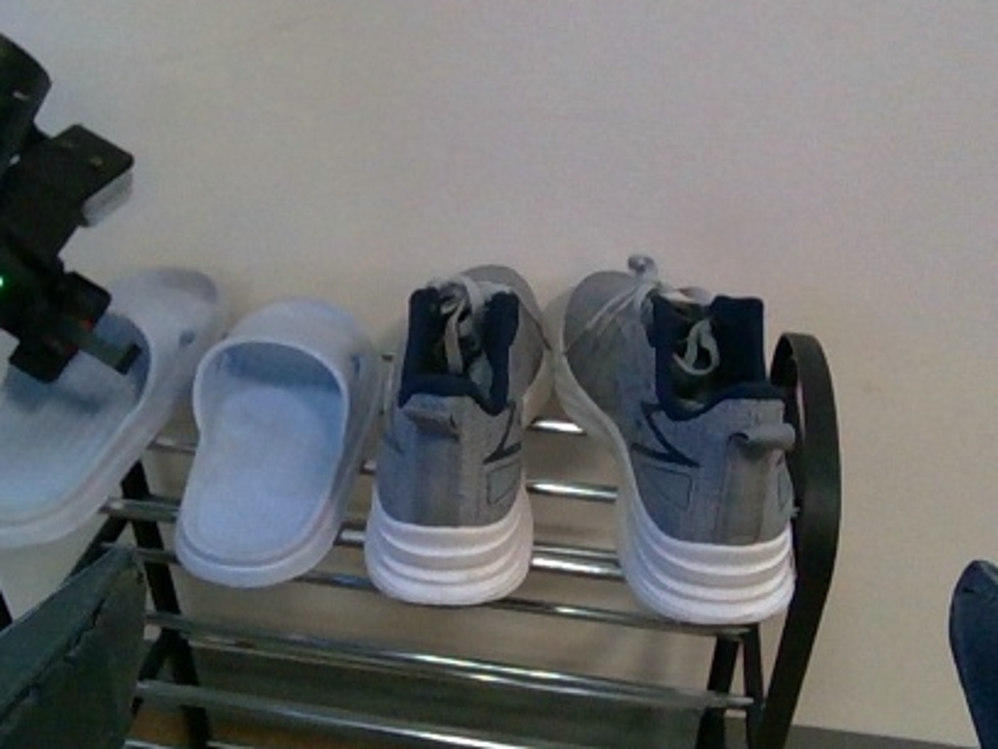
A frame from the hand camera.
The grey shoe at (661, 378) closer than 20 centimeters to the fingertips? True or false? false
